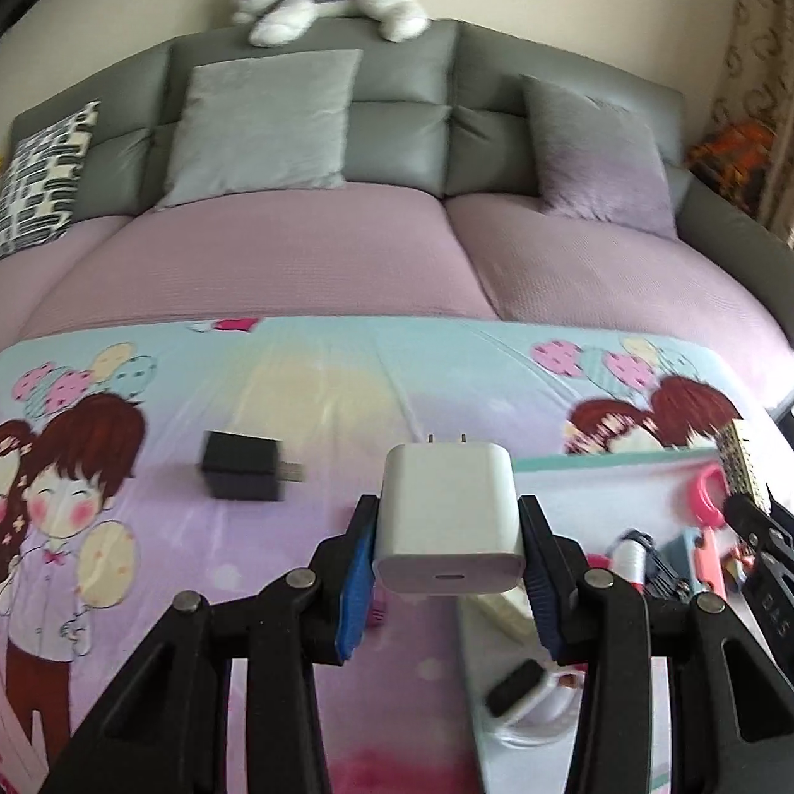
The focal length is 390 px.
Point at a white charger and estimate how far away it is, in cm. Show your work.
Position in the image: (447, 527)
Endpoints: (378, 518), (518, 518)
Span in the image = 518 − 378 = 140 px
Actual span ≈ 3.9 cm
Depth = focal length × actual span / span in the image = 390 × 3.9 / 140 = 10.9 cm
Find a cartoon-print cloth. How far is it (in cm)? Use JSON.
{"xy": [132, 498], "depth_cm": 20.9}
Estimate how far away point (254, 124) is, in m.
0.561
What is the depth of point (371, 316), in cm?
40.6
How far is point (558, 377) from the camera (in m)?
0.362
